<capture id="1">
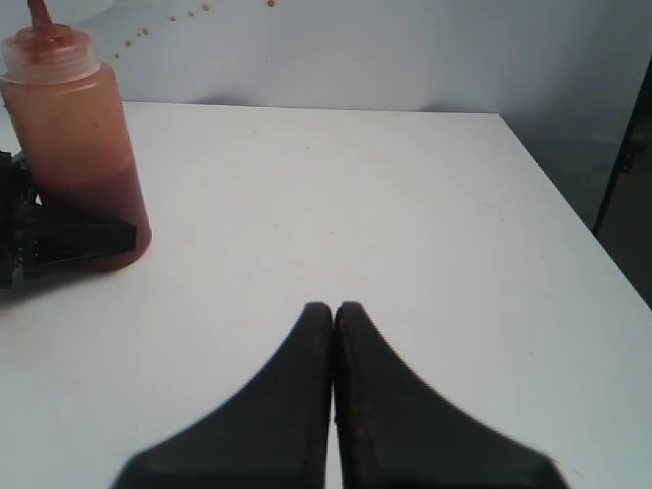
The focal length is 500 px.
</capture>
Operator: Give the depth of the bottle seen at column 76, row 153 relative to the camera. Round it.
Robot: Somewhere near 36 cm.
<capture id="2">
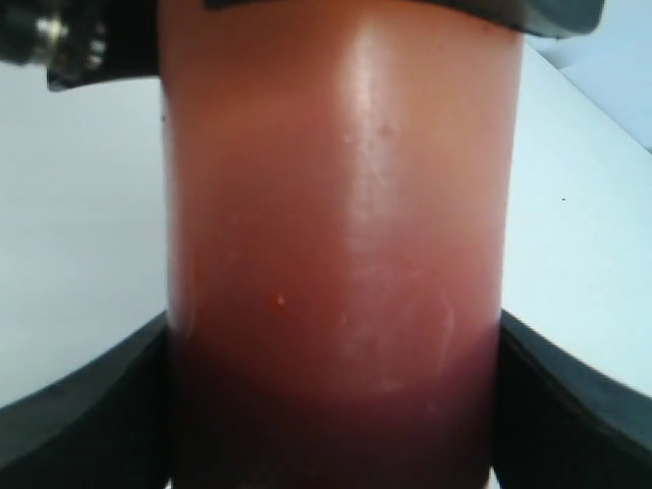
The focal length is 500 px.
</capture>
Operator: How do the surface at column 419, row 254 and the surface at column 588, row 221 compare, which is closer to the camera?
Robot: The surface at column 419, row 254 is closest.
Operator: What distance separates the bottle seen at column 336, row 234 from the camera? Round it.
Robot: 7 cm from the camera.
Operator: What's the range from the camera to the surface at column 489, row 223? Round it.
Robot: Close to 9 cm.
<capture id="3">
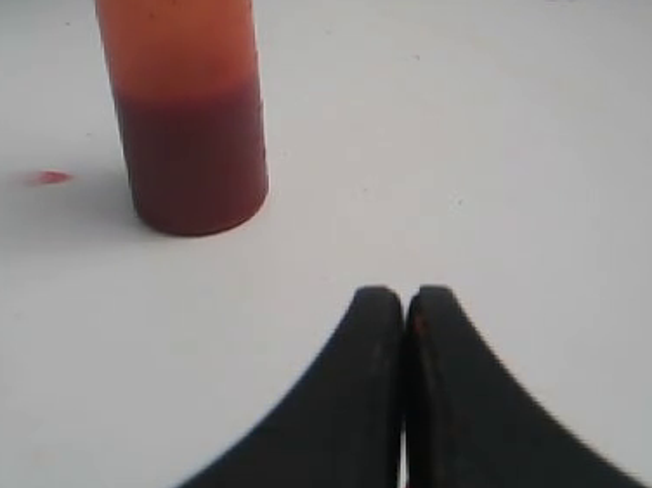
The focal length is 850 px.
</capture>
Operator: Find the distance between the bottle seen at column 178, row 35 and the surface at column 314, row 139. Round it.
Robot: It comes to 15 cm.
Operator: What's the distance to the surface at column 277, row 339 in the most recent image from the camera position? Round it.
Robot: Around 39 cm.
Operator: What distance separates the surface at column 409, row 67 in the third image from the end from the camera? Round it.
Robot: Approximately 70 cm.
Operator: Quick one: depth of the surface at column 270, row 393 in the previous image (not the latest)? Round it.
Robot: It's roughly 8 cm from the lens.
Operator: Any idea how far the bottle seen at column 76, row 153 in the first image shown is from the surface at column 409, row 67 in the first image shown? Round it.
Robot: Roughly 48 cm in a straight line.
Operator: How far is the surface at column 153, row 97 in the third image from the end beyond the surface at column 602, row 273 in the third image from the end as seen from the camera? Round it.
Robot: Close to 28 cm.
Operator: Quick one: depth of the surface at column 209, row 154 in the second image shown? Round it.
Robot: I'd say 8 cm.
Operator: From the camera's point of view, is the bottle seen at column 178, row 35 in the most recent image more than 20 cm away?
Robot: yep
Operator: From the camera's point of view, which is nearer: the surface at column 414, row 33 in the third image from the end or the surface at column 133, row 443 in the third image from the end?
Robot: I'd say the surface at column 133, row 443 in the third image from the end.
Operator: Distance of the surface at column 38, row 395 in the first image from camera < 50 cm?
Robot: yep
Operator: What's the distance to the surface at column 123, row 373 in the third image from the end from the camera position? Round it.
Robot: 32 cm, roughly.
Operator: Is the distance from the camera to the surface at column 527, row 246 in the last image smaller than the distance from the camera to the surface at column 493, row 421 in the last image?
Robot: nope
